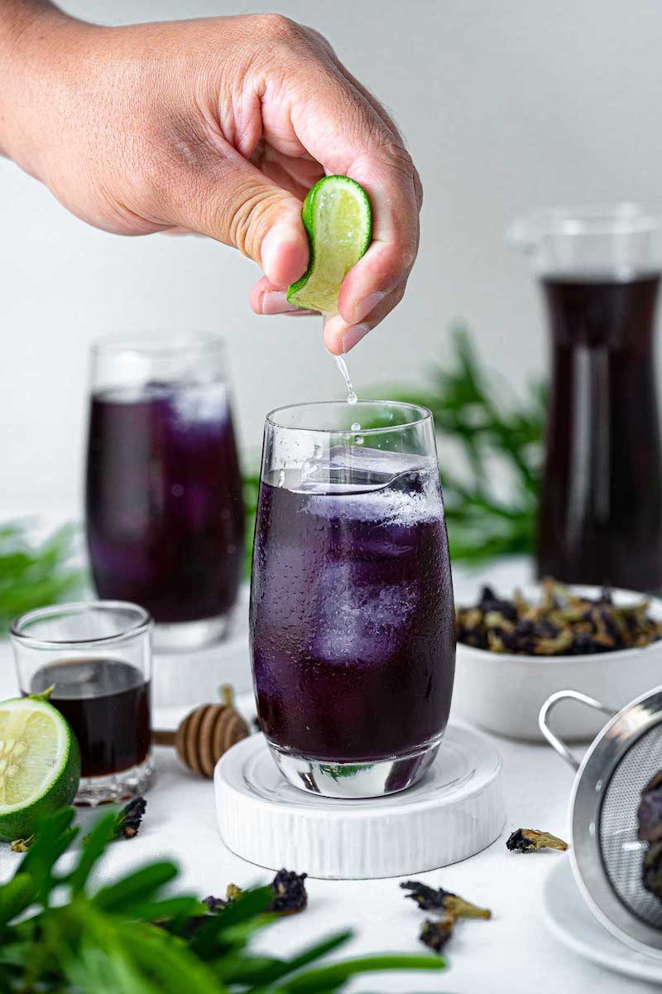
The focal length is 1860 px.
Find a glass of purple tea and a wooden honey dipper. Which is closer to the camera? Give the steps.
Glass of purple tea: pixel (352, 597), depth: about 58.1 cm
Wooden honey dipper: pixel (205, 734), depth: about 66.9 cm
Depths: 58.1 < 66.9
Closer: glass of purple tea
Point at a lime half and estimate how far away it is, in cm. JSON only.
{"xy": [332, 240], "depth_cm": 59.7}
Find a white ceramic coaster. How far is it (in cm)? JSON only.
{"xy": [362, 824], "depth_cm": 58.4}
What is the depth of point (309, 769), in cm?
60.1
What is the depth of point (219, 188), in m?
0.627
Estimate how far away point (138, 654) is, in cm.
65.9
